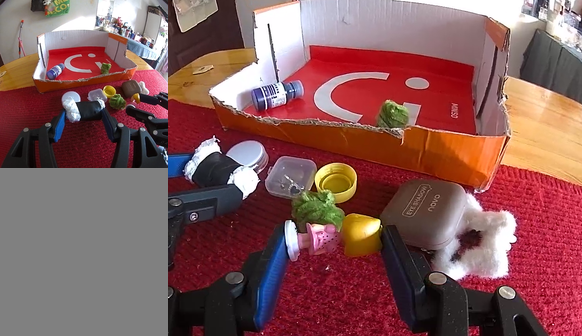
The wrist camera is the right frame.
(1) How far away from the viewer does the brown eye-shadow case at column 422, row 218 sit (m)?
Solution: 0.138 m
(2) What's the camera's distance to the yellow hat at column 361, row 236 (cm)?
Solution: 11.1 cm
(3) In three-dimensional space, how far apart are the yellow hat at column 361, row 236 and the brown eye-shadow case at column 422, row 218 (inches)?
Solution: 1.7 in
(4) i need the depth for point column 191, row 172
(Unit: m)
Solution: 0.134 m
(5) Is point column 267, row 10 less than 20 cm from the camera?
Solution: No
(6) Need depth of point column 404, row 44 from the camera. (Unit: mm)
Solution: 318 mm
